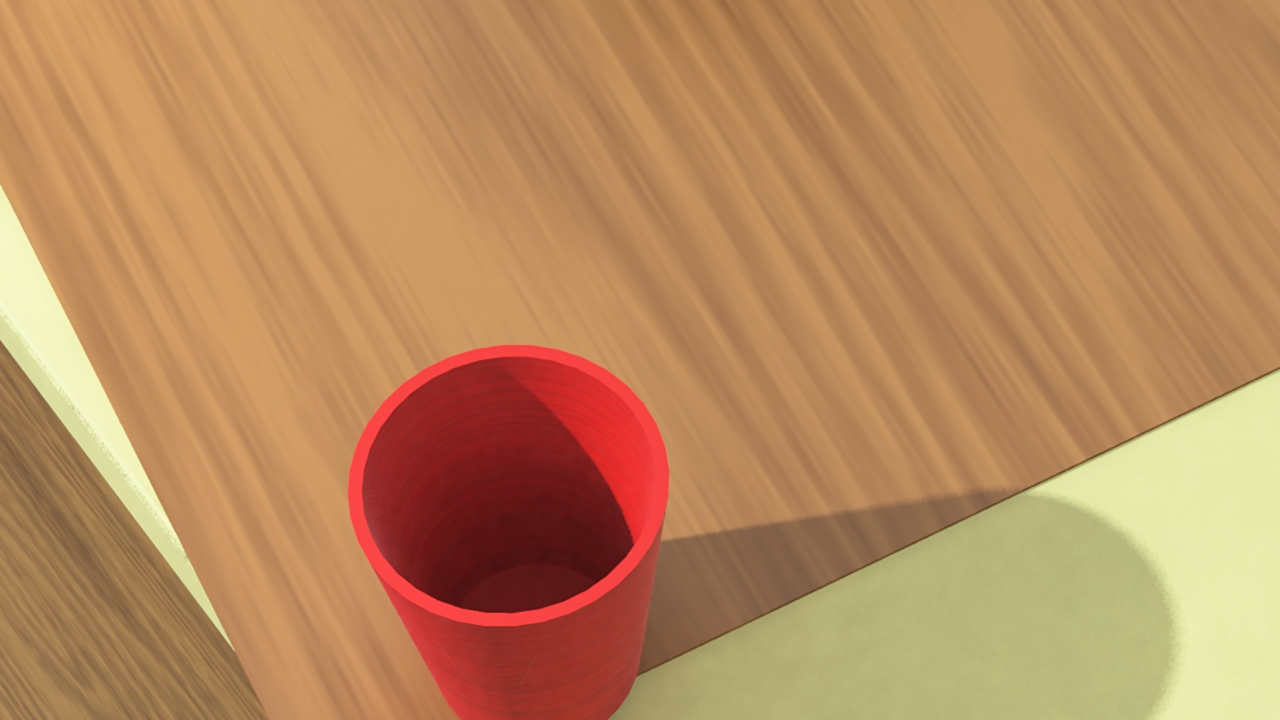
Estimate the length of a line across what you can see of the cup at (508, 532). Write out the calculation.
Real span ≈ 6.5 cm
Opposite edges: (355, 532), (661, 532)
Span in pixels = 661 - 355 = 306 px
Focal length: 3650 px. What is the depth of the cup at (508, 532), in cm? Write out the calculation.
Distance from the camera = focal length × real span / span in pixels = 3650 × 6.5 / 306 = 77.5 cm
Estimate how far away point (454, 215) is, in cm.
90.9
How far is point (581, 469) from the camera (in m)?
0.818
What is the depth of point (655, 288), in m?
0.895
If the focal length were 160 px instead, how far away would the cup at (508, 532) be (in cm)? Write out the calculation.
Distance from the camera = focal length × real span / span in pixels = 160 × 6.5 / 306 = 3.4 cm
